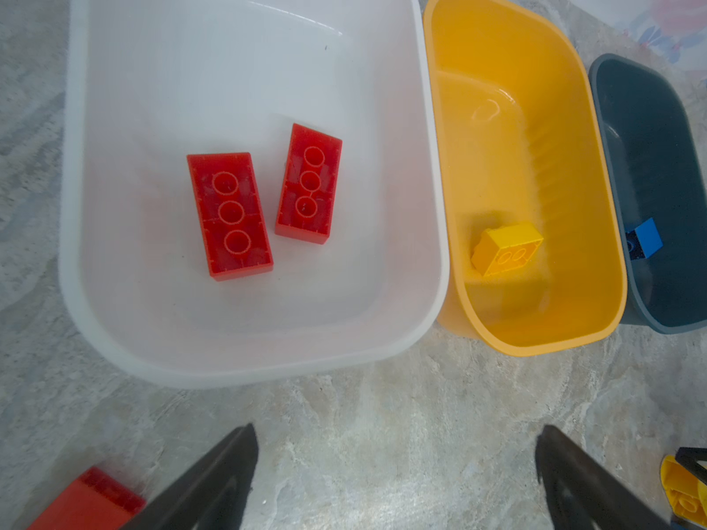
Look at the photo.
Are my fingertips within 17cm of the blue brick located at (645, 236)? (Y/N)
N
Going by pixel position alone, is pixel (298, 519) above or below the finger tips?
below
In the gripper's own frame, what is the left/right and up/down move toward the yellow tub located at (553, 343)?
right: 10.3cm; down: 3.7cm
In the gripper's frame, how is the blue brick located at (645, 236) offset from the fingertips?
right: 26.7cm; down: 2.1cm; forward: 23.0cm
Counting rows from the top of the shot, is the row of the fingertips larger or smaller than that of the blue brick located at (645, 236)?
larger
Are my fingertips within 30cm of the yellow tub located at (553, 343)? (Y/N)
Y
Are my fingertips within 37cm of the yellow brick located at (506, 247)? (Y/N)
Y
